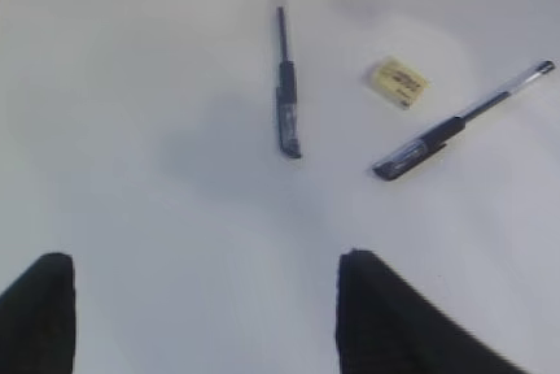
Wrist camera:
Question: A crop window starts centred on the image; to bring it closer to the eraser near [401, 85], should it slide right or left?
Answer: Right

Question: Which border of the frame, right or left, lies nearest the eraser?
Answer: Right

